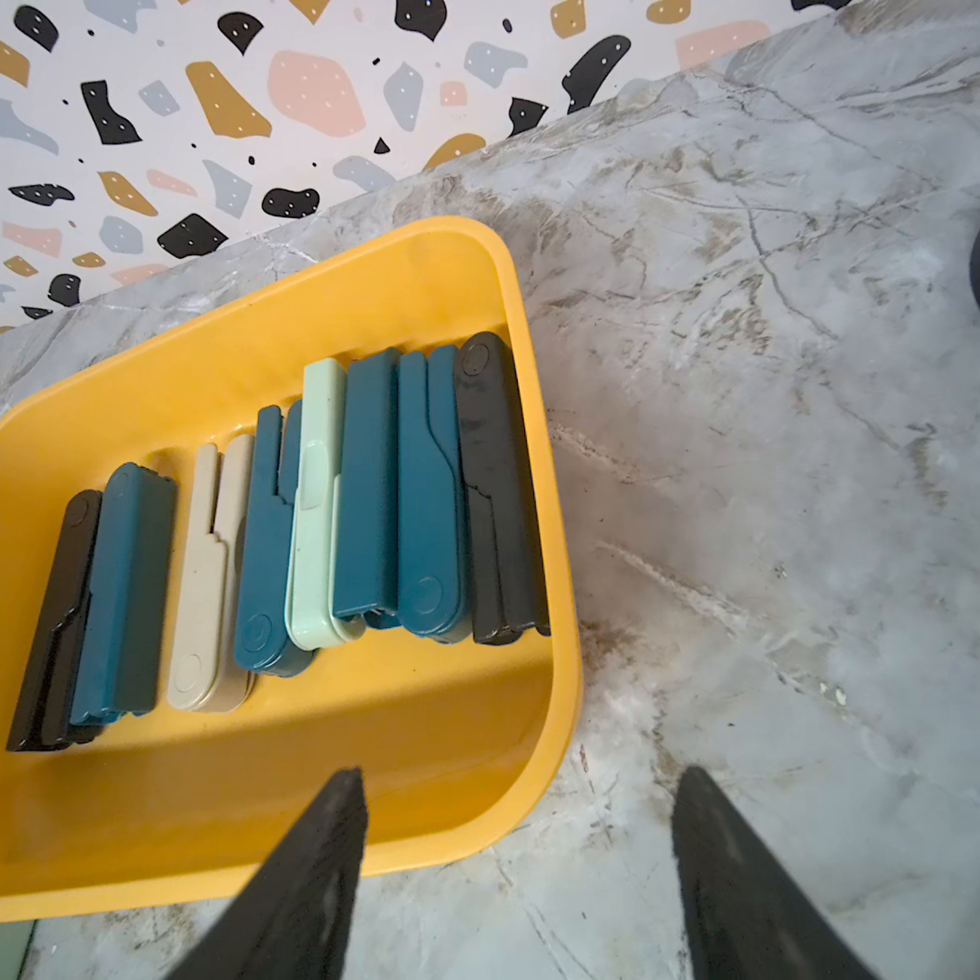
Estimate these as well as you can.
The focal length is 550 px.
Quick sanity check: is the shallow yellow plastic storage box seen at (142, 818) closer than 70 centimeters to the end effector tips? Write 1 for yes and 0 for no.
1
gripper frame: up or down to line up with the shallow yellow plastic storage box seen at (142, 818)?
down
